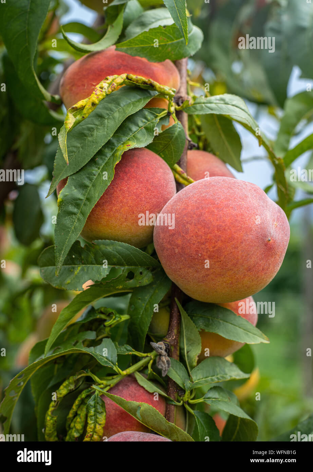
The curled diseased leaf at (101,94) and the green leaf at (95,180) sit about 1.9 inches from each other.
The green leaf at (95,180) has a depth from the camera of 14.3 inches.
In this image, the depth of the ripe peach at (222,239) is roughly 13.6 inches.
